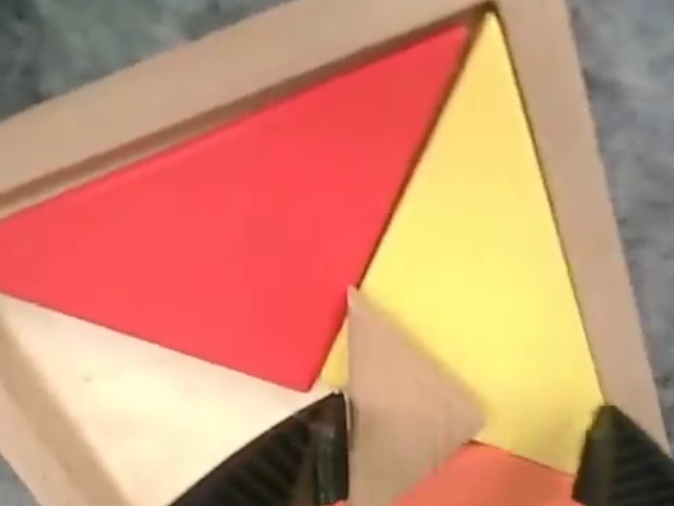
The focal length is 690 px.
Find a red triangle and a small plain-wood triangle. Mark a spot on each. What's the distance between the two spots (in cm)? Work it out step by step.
Red triangle: at (220, 248), depth ≈ 11.5 cm
Small plain-wood triangle: at (413, 414), depth ≈ 12.3 cm
Offset in the image plane ≈ 4.3 cm
Depth offset = 12.3 − 11.5 = 0.8 cm
Distance = √(offset in the image plane² + depth offset²) = √(4.3² + 0.8²) = 4.4 cm
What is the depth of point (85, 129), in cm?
10.7
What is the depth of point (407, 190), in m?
0.116
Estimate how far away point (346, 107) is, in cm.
10.9
